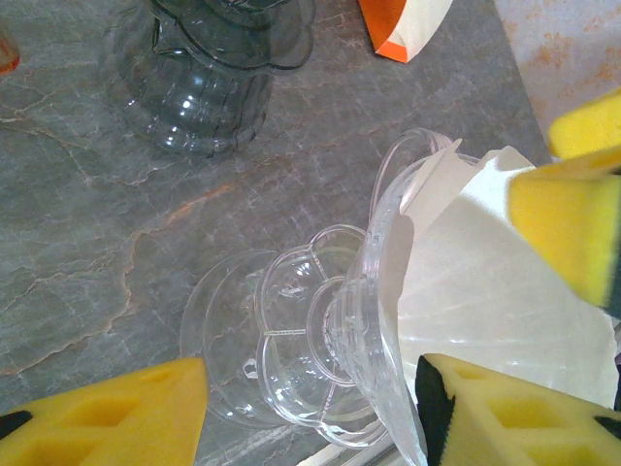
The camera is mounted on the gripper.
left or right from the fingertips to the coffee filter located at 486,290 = right
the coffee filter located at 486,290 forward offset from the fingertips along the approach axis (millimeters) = 58
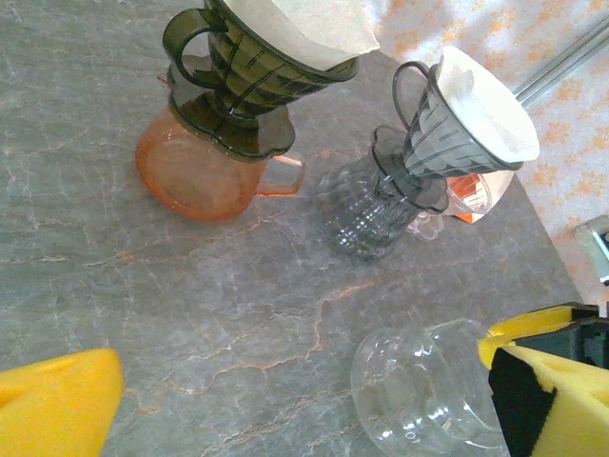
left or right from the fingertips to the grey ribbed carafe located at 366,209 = right
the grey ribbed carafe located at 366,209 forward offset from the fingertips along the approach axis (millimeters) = 249
